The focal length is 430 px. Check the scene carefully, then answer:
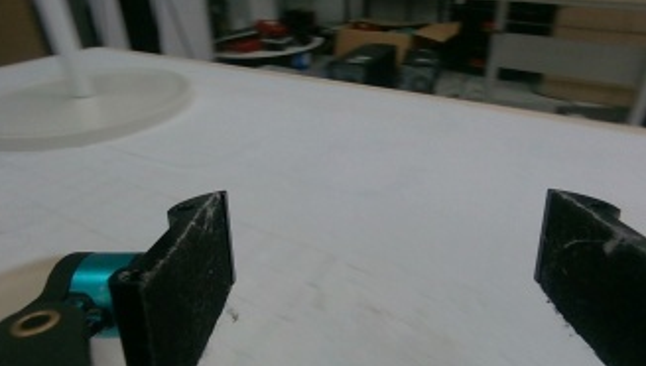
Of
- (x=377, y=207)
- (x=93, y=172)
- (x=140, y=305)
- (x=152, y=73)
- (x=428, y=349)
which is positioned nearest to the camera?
(x=140, y=305)

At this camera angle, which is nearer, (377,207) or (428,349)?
(428,349)

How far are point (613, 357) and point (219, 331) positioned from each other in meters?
0.149

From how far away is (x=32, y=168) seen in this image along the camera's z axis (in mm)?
327

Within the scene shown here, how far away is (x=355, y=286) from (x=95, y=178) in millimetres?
212

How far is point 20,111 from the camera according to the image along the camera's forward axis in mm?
407

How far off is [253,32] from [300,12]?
0.496 m

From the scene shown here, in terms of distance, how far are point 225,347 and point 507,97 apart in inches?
99.80

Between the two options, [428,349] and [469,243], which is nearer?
[428,349]

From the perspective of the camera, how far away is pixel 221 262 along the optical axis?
9.5cm

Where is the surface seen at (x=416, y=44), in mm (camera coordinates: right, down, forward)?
(544, -802, 2488)

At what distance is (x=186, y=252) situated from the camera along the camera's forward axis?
78 millimetres

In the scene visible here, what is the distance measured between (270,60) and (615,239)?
304.1 centimetres

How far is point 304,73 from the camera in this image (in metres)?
2.914

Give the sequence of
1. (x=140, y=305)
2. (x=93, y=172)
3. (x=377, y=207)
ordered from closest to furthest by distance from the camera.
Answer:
(x=140, y=305) → (x=377, y=207) → (x=93, y=172)

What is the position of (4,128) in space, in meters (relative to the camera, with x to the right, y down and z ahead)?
(-0.265, -0.045, 0.368)

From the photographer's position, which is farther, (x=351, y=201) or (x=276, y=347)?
(x=351, y=201)

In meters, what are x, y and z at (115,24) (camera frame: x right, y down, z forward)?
(-0.654, -0.500, 1.393)

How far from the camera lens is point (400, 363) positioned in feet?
0.541

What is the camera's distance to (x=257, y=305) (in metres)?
0.195

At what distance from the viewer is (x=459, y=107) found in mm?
413

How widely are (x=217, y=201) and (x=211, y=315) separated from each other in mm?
25

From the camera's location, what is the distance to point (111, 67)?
1.748 ft
